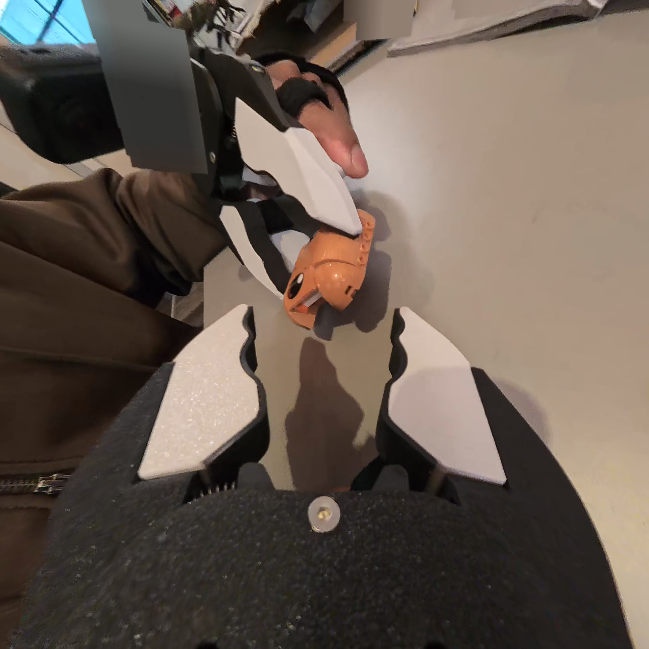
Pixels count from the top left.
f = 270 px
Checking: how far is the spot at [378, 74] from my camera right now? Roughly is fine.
About 12 in.
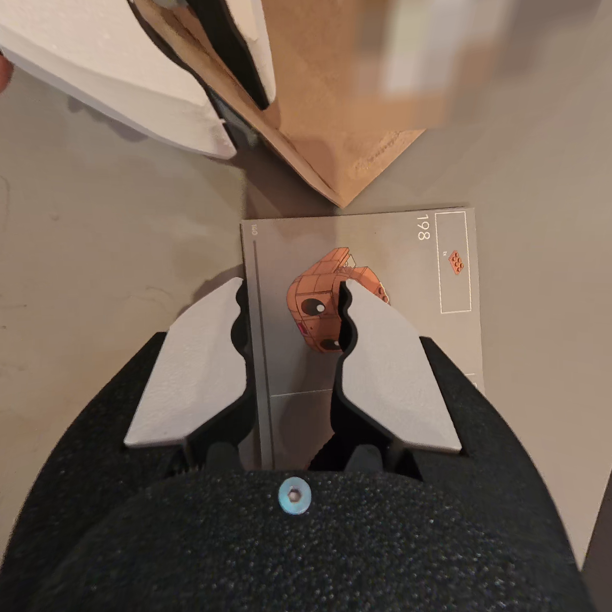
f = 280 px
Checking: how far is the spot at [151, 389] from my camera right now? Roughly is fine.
About 3 in.
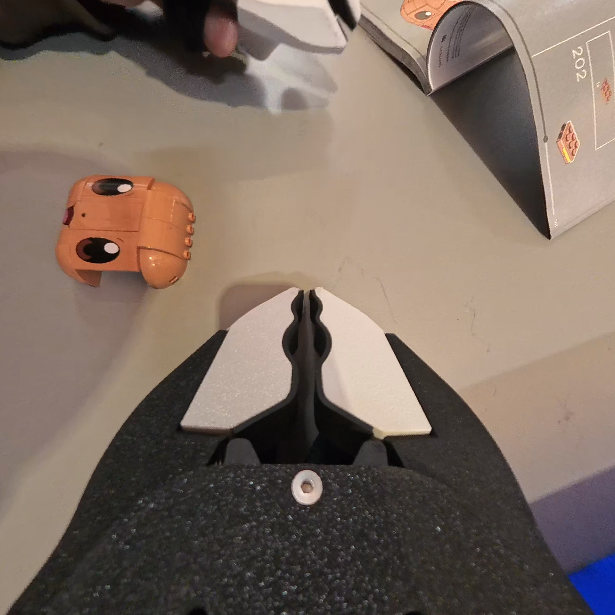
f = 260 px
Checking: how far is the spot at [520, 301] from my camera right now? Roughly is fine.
About 6 in.
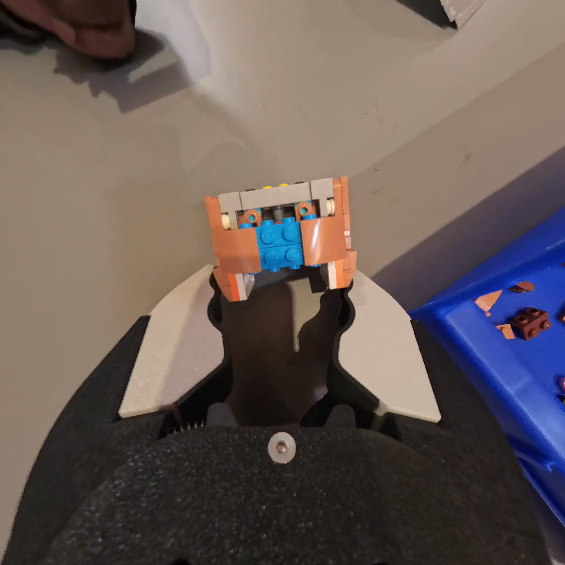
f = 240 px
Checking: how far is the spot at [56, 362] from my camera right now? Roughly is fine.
About 6 in.
